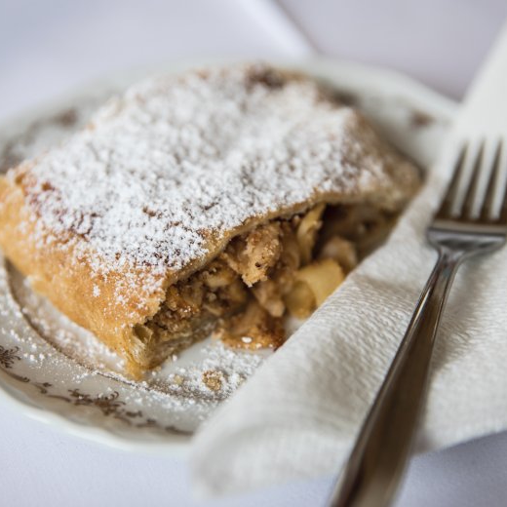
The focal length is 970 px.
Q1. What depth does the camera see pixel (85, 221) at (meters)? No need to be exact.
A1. 0.29

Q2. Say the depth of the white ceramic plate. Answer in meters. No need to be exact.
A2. 0.29

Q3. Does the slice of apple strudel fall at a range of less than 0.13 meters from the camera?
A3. No.

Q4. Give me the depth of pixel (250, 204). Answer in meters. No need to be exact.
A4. 0.29

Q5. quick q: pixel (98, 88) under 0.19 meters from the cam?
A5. No.

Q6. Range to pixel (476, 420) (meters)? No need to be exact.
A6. 0.23

